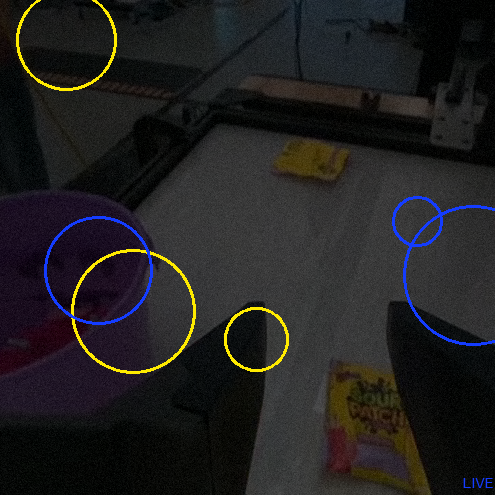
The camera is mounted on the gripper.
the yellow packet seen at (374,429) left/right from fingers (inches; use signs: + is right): +1.7
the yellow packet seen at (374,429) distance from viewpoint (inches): 10.9
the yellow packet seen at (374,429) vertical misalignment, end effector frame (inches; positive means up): -5.7
